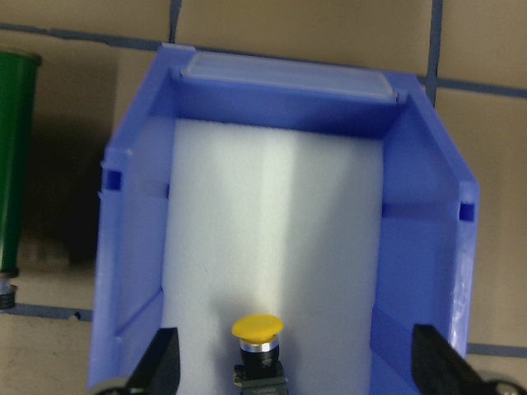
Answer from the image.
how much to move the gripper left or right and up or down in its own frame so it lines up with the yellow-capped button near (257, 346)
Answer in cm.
Left 1.8 cm and down 6.1 cm

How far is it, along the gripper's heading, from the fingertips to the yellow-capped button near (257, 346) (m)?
Approx. 0.107 m

